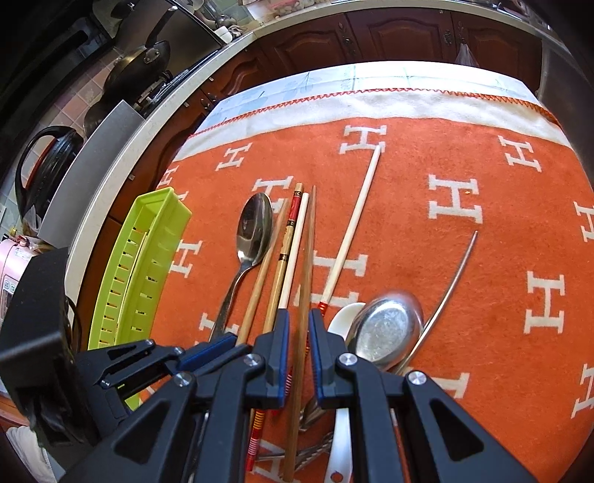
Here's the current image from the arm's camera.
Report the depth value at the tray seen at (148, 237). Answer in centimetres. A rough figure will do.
21

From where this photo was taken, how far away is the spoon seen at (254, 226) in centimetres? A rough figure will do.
18

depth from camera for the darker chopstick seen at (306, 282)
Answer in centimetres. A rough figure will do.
17

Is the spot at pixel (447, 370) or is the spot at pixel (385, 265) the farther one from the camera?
spot at pixel (385, 265)

